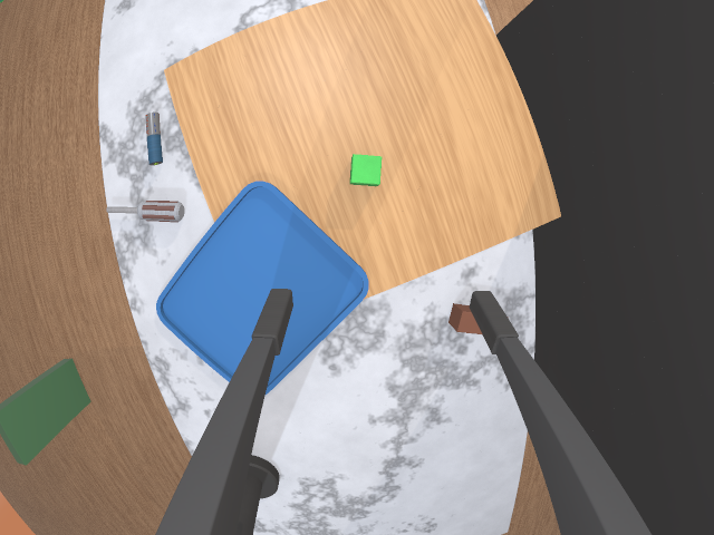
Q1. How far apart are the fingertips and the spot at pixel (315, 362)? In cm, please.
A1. 32.5 centimeters

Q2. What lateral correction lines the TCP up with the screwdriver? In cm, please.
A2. 24.6 centimeters to the left

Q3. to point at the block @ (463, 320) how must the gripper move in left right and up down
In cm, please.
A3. 11.8 centimeters to the right and 16.7 centimeters down

